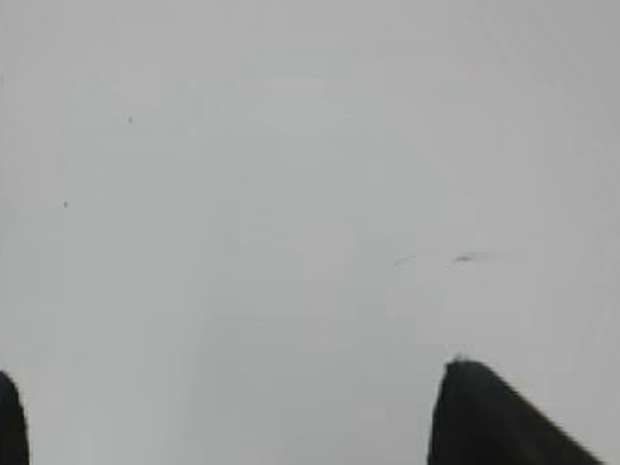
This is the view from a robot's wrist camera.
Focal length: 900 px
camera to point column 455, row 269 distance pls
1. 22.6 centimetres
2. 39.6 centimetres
2
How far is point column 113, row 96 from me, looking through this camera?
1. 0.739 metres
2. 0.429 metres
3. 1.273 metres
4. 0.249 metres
2
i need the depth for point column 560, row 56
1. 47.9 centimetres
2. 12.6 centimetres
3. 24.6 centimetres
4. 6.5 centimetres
1
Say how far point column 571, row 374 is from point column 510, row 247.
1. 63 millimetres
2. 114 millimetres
1
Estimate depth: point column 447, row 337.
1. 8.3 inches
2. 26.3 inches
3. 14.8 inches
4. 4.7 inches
3
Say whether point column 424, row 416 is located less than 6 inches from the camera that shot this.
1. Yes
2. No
2
